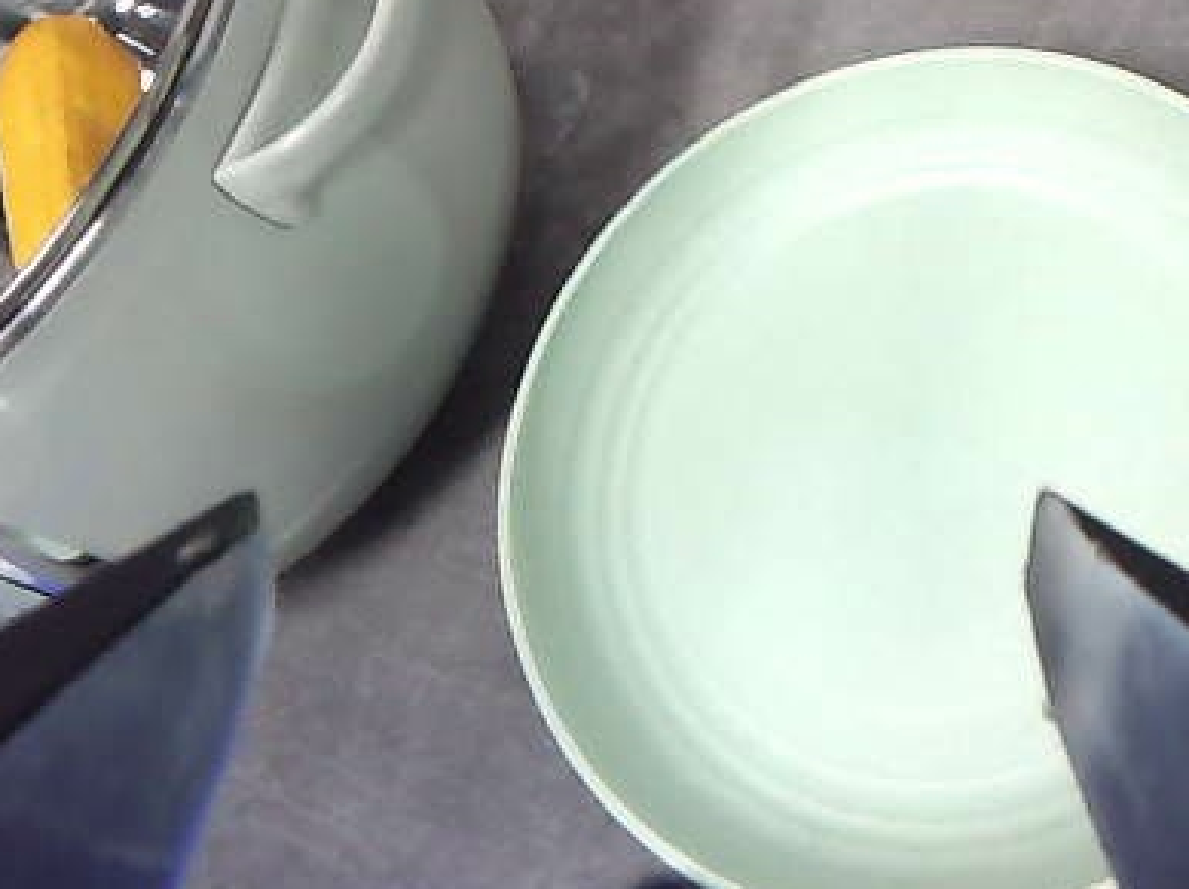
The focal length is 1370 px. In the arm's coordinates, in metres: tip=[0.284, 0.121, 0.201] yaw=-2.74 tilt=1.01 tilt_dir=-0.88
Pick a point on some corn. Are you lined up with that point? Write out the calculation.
Corn: at (65, 80)
Where the gripper would land if lowered straight down: (1027, 858)
Offset right in the image ~ -0.229 m
Offset up in the image ~ 0.211 m
Image right, in the arm's axes = (cos(yaw), sin(yaw)) = (cos(-2.74), sin(-2.74)) = (-0.920, -0.391)
Image up, in the arm's axes = (-sin(yaw), cos(yaw)) = (0.391, -0.920)
Move = offset right * image right + offset up * image up = -0.229 * (-0.920, -0.391) + 0.211 * (0.391, -0.920) = (0.293, -0.105) m
Target = tip + move = (0.284, 0.121) + (0.293, -0.105) = (0.577, 0.016) m
Distance to move = sqrt(0.293**2 + (-0.105)**2) = 0.311 m
Lined up (within 0.02 m)? 0.311 >= 0.02, so no
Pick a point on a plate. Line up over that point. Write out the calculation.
Plate: at (949, 282)
Where the gripper would land if lowered straight down: (1027, 858)
Offset right in the image ~ 0.002 m
Offset up in the image ~ 0.128 m
Image right, in the arm's axes = (cos(yaw), sin(yaw)) = (cos(-2.74), sin(-2.74)) = (-0.920, -0.391)
Image up, in the arm's axes = (-sin(yaw), cos(yaw)) = (0.391, -0.920)
Move = offset right * image right + offset up * image up = 0.002 * (-0.920, -0.391) + 0.128 * (0.391, -0.920) = (0.048, -0.119) m
Target = tip + move = (0.284, 0.121) + (0.048, -0.119) = (0.332, 0.002) m
Distance to move = sqrt(0.048**2 + (-0.119)**2) = 0.128 m
Lined up already (within 0.02 m)? 0.128 >= 0.02, so no
